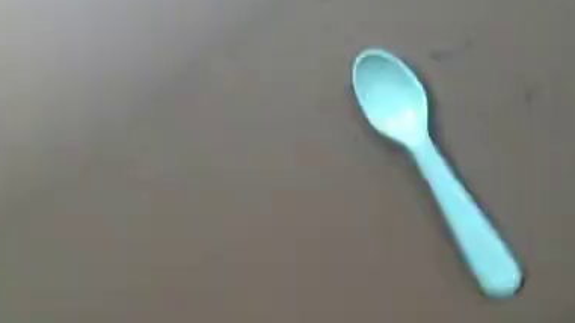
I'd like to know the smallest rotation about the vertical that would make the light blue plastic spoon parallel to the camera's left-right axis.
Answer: approximately 55 degrees
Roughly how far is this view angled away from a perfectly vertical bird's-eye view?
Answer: approximately 19 degrees
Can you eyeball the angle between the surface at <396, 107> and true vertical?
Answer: approximately 87 degrees
